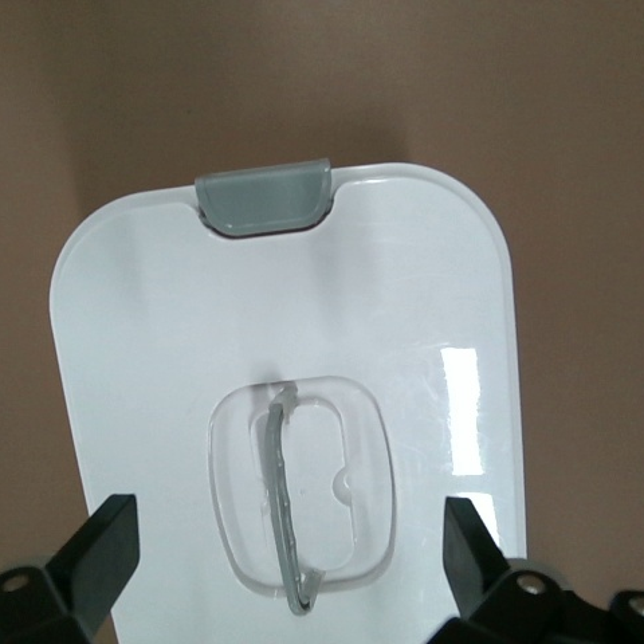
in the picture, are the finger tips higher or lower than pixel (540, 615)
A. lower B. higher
B
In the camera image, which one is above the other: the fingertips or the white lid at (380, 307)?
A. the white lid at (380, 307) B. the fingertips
A
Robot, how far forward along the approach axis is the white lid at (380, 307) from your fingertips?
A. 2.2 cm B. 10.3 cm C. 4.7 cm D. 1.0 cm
B
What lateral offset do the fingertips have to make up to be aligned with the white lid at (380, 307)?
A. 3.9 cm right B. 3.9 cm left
A
